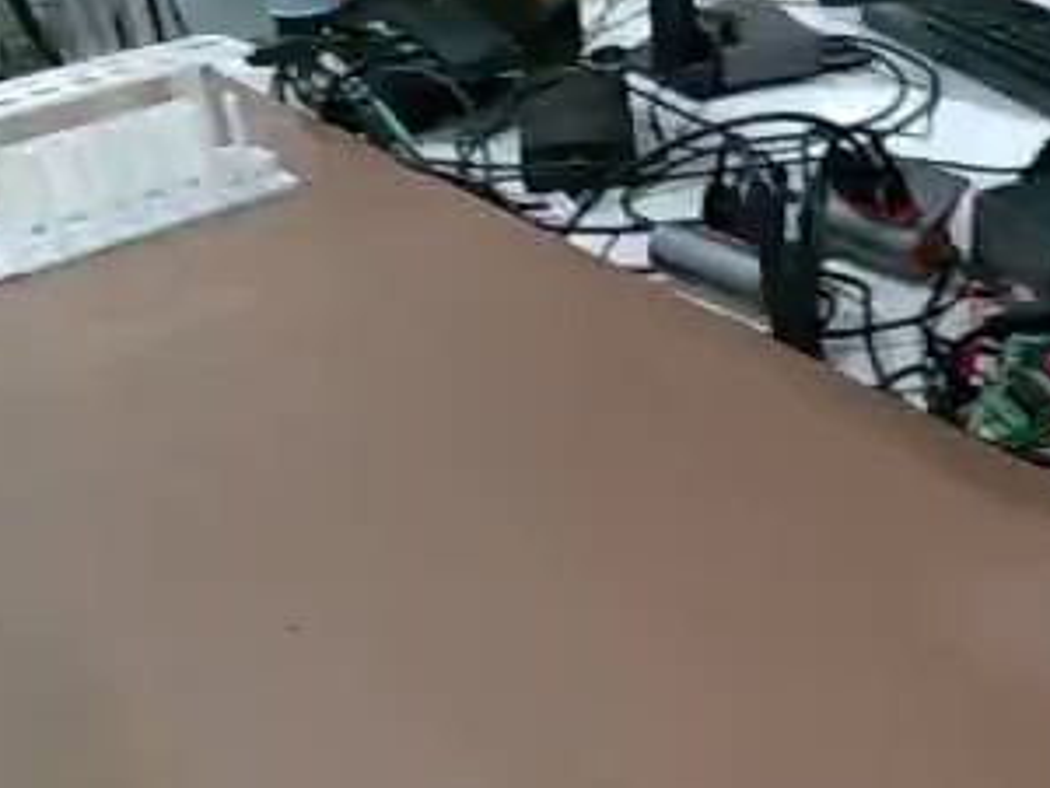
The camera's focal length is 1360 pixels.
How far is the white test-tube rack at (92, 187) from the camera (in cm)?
87.3
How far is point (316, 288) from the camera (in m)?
0.811
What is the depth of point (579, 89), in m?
1.036
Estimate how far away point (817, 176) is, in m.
0.739
